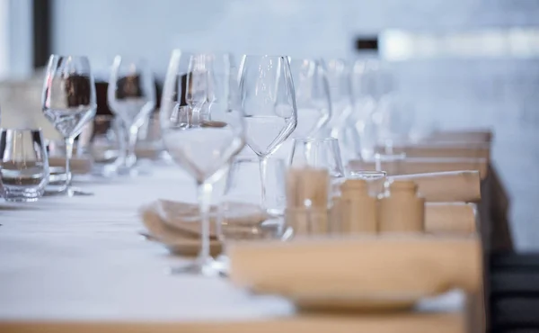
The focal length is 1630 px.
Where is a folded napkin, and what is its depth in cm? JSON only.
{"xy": [422, 166], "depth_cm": 250.3}
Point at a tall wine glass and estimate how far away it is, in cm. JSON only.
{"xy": [201, 130], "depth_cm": 158.4}
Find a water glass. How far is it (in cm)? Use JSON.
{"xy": [253, 182], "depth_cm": 177.9}
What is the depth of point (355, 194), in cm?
161.1
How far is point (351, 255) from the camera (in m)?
1.331
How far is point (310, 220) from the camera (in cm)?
158.3
